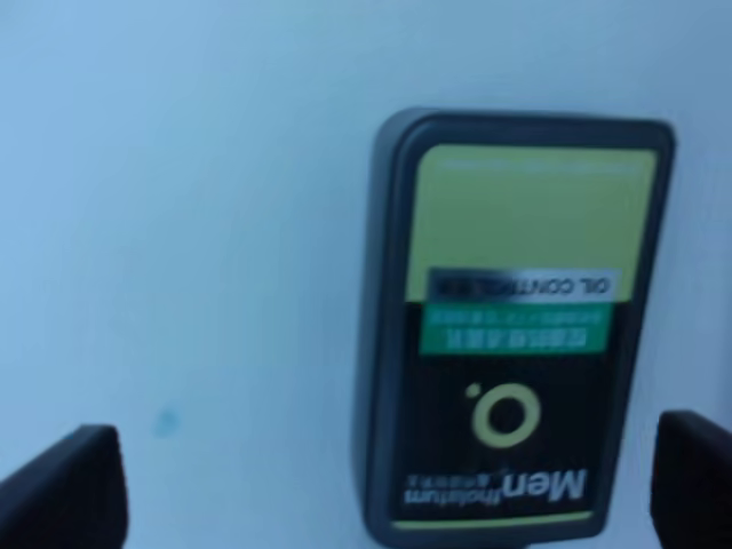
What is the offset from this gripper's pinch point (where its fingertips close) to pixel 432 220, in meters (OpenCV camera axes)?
(0.013, -0.046, 0.061)

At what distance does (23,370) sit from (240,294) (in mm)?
63

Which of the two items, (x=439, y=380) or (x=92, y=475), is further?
(x=439, y=380)

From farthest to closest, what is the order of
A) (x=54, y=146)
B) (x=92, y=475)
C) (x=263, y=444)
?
(x=263, y=444) → (x=54, y=146) → (x=92, y=475)

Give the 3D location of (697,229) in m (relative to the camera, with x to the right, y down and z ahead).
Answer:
(0.104, -0.016, 0.218)

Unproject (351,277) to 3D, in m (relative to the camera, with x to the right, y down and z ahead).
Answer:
(-0.004, -0.001, 0.203)

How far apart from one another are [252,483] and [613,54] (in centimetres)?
16.5

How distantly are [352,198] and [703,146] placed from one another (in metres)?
0.11

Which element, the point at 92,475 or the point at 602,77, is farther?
the point at 602,77

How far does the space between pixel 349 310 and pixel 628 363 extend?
3.31 inches

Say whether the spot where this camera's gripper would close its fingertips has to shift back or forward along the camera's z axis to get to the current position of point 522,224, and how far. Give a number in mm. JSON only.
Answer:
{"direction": "forward", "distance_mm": 65}

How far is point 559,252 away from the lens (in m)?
0.19

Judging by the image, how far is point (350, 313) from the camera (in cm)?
20.7

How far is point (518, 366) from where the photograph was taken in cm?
19.7

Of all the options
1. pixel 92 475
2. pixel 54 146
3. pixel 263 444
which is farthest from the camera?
pixel 263 444

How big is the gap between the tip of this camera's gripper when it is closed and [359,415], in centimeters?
9.4

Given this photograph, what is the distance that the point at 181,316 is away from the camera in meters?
0.20

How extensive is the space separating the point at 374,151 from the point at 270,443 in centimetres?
9.5

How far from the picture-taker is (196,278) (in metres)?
0.20

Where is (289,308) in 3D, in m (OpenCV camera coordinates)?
(-0.022, 0.008, 0.203)

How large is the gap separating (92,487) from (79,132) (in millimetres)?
102

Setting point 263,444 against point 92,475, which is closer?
point 92,475

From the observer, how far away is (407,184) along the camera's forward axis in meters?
0.18

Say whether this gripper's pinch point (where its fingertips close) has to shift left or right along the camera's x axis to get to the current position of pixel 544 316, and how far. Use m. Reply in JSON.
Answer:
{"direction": "right", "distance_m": 0.046}

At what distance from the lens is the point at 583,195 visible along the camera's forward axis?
187mm

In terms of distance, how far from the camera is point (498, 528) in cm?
21.5

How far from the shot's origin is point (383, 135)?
0.608ft
